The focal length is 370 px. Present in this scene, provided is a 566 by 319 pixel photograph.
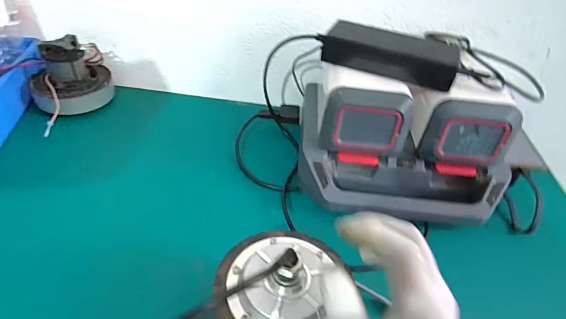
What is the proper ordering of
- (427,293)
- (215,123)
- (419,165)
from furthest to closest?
(215,123)
(419,165)
(427,293)

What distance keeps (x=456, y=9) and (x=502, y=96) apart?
0.198m

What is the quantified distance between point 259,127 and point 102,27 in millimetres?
341

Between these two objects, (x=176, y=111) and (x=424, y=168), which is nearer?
(x=424, y=168)

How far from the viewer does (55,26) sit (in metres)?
0.660

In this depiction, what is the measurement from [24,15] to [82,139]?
0.241 meters

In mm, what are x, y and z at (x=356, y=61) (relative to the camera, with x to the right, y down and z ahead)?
(98, -130, 497)

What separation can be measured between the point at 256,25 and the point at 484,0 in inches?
14.42

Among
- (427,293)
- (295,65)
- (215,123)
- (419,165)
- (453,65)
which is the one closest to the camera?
(427,293)

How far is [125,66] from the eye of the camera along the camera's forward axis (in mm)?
700

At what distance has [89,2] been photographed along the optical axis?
645mm

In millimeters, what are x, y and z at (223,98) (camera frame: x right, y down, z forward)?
(-112, -114, 701)

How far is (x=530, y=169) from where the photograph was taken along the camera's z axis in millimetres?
539

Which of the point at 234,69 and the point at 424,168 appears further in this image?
the point at 234,69

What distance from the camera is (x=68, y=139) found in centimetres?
61.4

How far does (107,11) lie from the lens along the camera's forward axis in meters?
0.655

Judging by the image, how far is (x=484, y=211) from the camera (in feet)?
1.621

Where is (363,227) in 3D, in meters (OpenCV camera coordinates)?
(0.053, 0.044, 0.244)

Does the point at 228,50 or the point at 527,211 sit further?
the point at 228,50

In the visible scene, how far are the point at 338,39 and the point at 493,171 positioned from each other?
10.77 inches

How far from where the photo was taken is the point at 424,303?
0.719ft

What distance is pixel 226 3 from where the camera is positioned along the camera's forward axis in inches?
24.64

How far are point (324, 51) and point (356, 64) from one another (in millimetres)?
45
